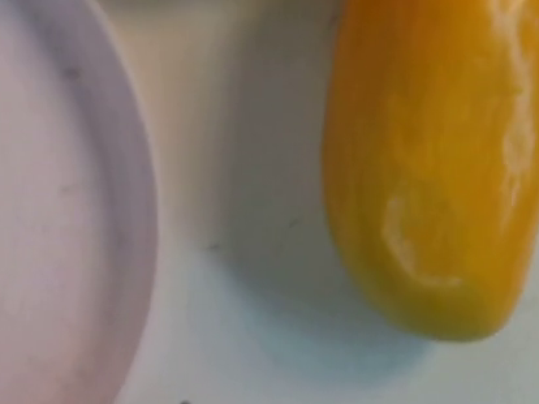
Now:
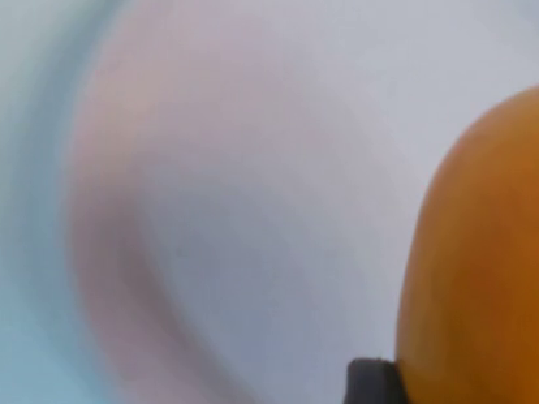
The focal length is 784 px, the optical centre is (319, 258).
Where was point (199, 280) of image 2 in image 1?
out of view
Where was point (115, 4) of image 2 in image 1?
out of view
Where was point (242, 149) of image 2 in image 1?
out of view
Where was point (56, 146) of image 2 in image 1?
out of view
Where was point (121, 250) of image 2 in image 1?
out of view
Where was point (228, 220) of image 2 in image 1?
out of view
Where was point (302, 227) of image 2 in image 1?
out of view
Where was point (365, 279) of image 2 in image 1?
out of view
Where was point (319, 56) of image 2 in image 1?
out of view
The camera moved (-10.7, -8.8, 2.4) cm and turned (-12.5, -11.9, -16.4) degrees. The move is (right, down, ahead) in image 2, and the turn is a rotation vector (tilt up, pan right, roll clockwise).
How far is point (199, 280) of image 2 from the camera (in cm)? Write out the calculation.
Same point in image 1: out of view, so can't triangulate
Depth ≈ 21.9 cm
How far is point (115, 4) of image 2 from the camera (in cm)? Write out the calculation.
Same point in image 1: out of view, so can't triangulate
Depth ≈ 20.1 cm
